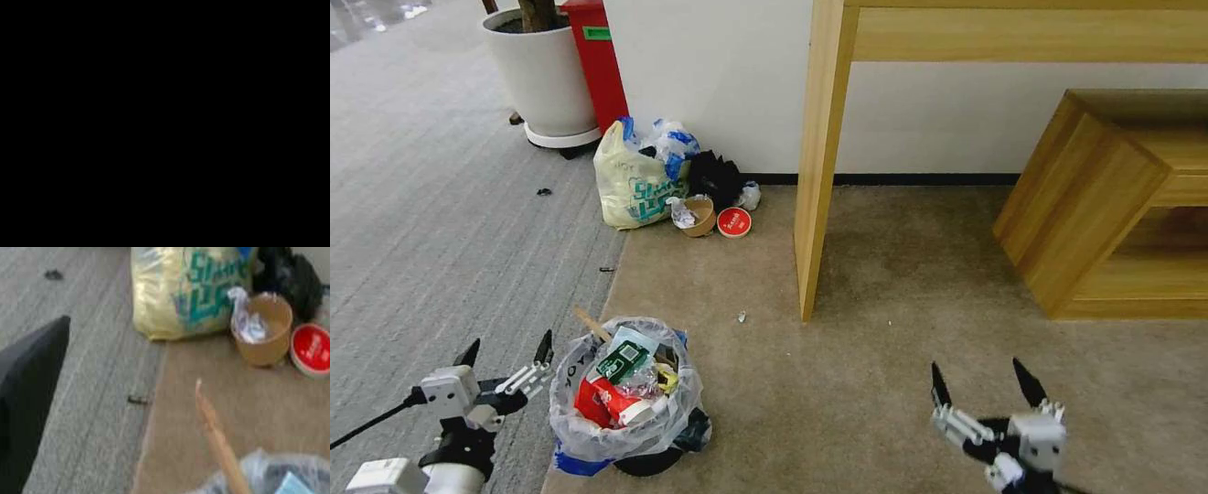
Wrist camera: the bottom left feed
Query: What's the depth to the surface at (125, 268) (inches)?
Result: Around 50.0 inches.
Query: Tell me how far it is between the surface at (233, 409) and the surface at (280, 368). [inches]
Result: Somewhere around 7.2 inches.
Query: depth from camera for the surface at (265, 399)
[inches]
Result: 33.6 inches.
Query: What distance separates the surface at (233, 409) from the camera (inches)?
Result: I'd say 32.5 inches.
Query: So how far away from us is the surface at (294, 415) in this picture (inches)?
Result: Depth: 32.3 inches.
